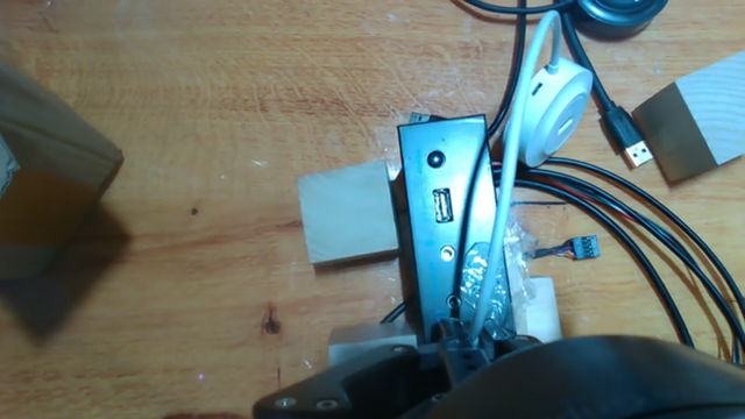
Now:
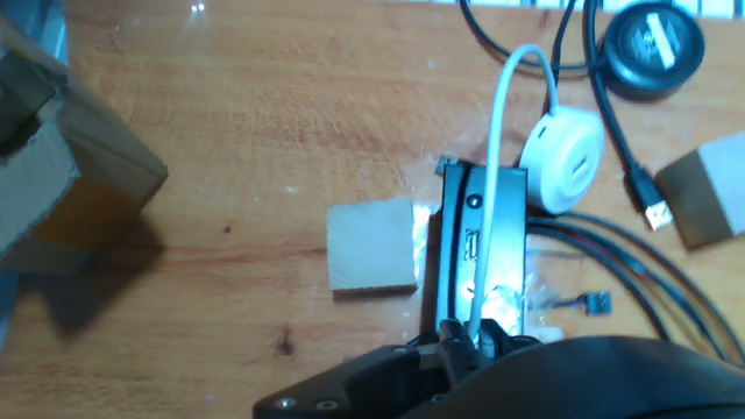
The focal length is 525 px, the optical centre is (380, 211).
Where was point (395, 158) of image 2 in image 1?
[363, 121]
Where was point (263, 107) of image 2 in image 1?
[218, 77]
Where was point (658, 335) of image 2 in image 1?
[646, 274]
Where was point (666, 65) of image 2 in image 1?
[637, 1]
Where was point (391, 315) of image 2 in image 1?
[377, 282]
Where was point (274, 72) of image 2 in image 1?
[225, 38]
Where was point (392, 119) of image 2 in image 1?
[357, 78]
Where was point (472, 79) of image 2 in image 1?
[436, 28]
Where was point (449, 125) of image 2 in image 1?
[418, 79]
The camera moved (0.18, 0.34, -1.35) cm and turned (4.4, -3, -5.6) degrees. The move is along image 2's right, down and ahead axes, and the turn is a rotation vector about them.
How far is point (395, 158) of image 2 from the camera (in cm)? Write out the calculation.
Match in image 1: (363, 121)
Lens distortion: small
Without the rotation = (363, 121) rotated by (-4.4, 3, 5.6) degrees = (397, 162)
Disparity in y = 162 - 158 = 4 px, too small to triangulate
Estimated depth ≈ 36.3 cm
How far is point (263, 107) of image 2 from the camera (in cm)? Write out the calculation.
Match in image 1: (218, 77)
Lens distortion: small
Without the rotation = (218, 77) rotated by (-4.4, 3, 5.6) degrees = (262, 107)
Disparity in x = 262 - 263 = -1 px, too small to triangulate
Estimated depth ≈ 38.3 cm
